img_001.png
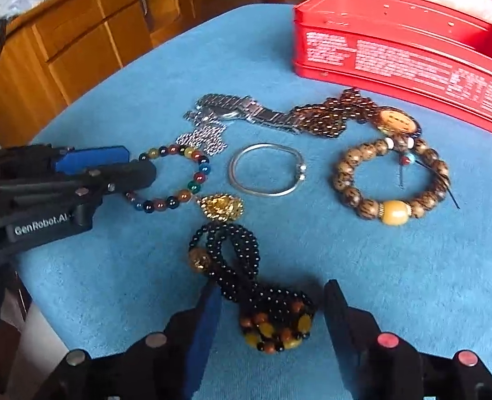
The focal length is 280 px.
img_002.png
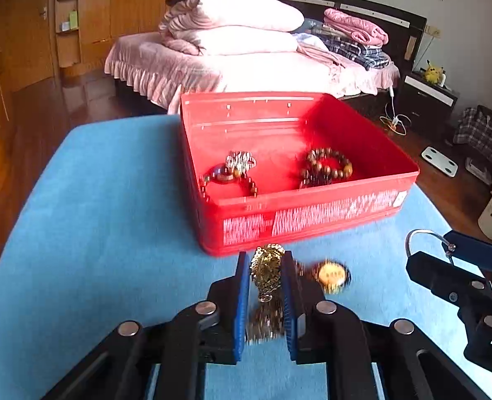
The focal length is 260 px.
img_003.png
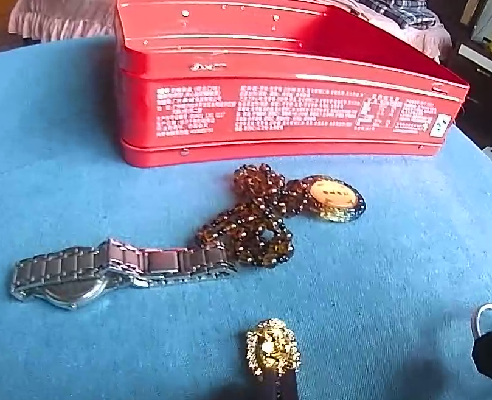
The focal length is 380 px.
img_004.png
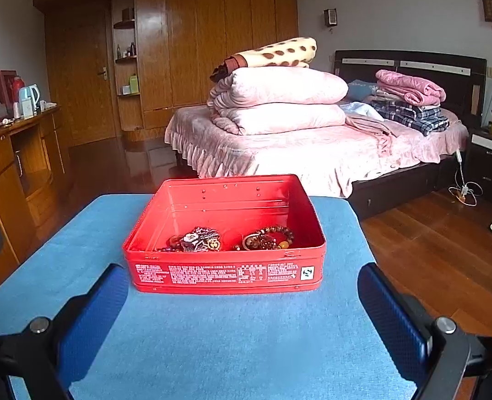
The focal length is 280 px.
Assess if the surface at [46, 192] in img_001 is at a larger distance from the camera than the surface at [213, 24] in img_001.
no
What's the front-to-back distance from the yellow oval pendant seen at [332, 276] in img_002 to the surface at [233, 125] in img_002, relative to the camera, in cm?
18.0 centimetres
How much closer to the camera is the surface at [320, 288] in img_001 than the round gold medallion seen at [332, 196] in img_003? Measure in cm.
7.2 centimetres
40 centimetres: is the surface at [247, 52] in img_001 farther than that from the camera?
no
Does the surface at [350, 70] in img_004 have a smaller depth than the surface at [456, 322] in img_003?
no
